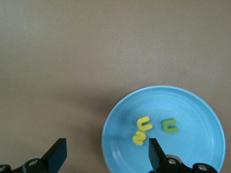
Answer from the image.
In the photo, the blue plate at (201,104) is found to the right of the gripper.
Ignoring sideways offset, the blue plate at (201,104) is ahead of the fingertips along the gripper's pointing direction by 5.9 centimeters.
